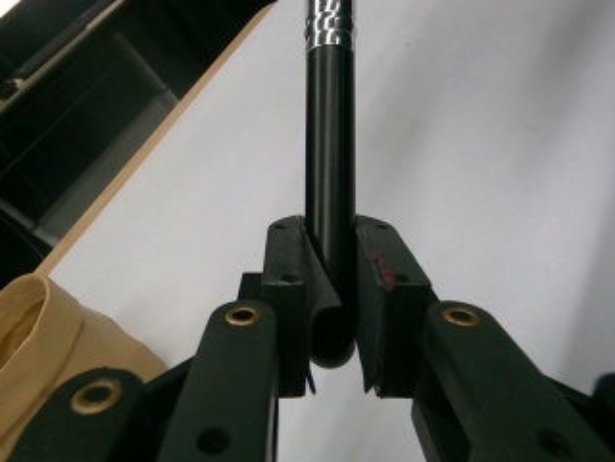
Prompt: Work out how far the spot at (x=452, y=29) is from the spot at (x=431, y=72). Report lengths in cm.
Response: 4.5 cm

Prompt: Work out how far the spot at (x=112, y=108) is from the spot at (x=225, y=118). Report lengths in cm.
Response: 148.6 cm

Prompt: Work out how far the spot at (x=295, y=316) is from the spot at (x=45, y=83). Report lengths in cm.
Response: 122.7 cm

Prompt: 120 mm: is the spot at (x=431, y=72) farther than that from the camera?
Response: yes

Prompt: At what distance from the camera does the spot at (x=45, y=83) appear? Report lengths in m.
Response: 1.027 m

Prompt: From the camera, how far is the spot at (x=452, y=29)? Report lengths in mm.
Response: 289 mm

